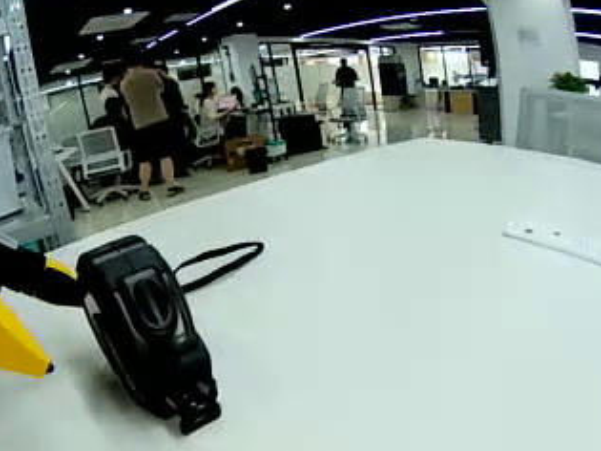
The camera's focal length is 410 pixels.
Prompt: What's the z-distance of the spot at [63, 88] from the camera?
Response: 4.87 m

Prompt: Find the depth of the tape measure @ [145, 322].
Response: 0.18 m

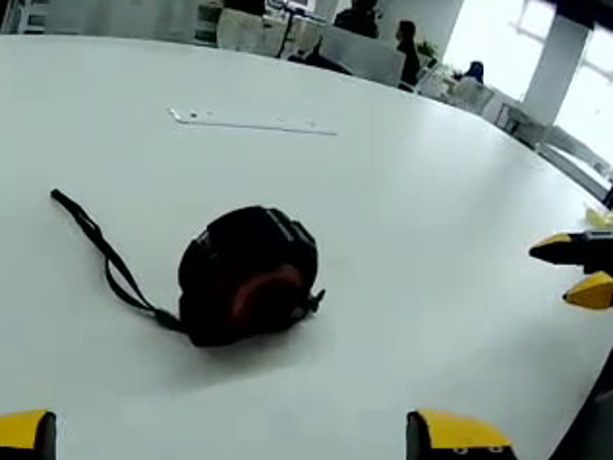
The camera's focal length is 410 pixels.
Prompt: What's the z-distance of the tape measure @ [250, 275] from the camera?
Response: 0.22 m

Prompt: Find the depth of the spot at [513, 33].
Response: 5.19 m

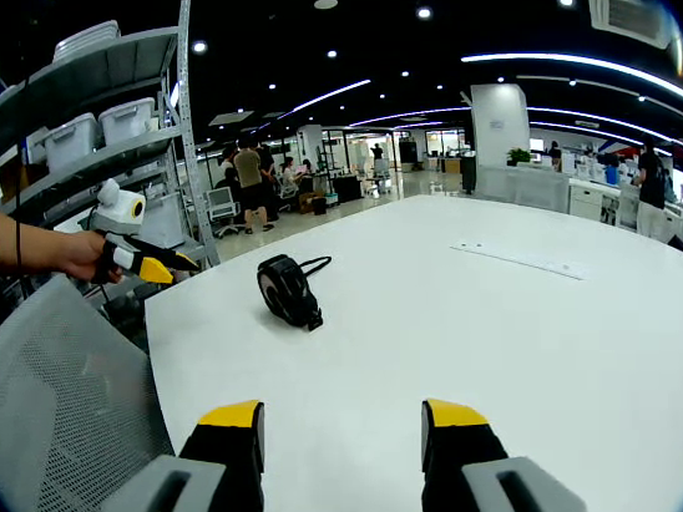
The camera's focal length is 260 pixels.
Prompt: What's the z-distance of the tape measure @ [287, 289] from the camera?
Response: 0.32 m

Prompt: Find the depth of the spot at [545, 156].
Response: 3.92 m

